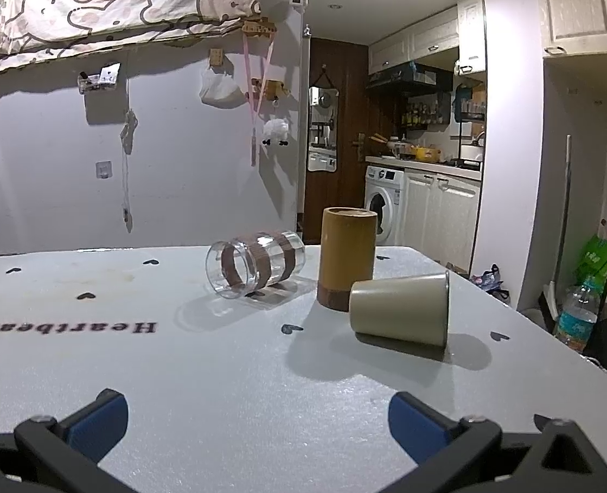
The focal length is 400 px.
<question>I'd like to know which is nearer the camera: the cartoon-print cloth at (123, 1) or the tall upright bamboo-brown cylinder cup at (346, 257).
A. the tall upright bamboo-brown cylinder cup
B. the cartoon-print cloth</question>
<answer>A</answer>
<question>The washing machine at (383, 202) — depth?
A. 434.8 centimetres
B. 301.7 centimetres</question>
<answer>B</answer>
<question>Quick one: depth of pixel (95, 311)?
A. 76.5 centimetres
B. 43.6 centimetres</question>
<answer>B</answer>
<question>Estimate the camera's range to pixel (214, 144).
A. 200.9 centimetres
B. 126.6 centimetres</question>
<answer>B</answer>
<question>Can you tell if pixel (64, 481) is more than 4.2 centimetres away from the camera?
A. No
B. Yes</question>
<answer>B</answer>
